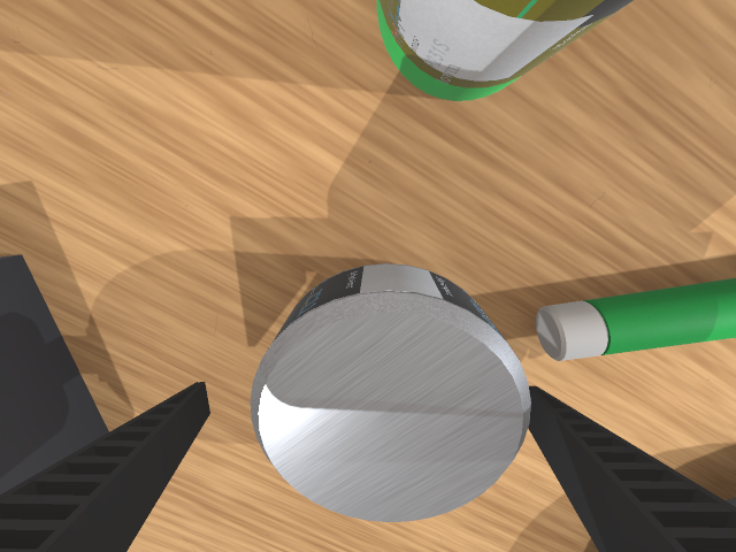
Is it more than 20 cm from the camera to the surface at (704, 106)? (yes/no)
no
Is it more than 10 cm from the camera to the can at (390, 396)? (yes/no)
no
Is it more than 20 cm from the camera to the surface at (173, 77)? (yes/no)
no
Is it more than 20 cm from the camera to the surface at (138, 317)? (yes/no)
no
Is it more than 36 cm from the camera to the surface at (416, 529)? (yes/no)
no
